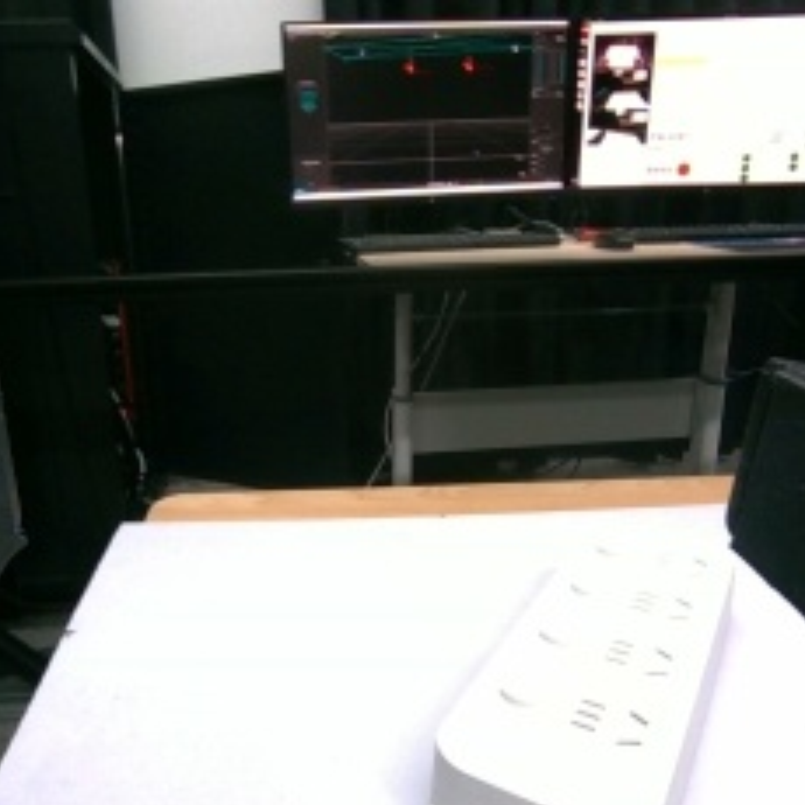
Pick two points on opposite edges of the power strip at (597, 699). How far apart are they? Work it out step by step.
Physical size ≈ 7.3 cm
Edge pixels: (477, 675), (696, 719)
Size in pixels = √((696 - 477)² + (719 - 675)²) = 223 px
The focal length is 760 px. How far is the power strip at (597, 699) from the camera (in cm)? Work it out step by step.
Depth = focal length · physical size / size in pixels = 760 · 7.3 / 223 = 24.9 cm
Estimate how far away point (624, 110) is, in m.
1.732
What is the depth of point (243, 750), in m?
0.283
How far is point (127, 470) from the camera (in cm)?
180.1
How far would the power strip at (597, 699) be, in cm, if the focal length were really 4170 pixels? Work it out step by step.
Depth = focal length · physical size / size in pixels = 4170 · 7.3 / 223 = 136.5 cm
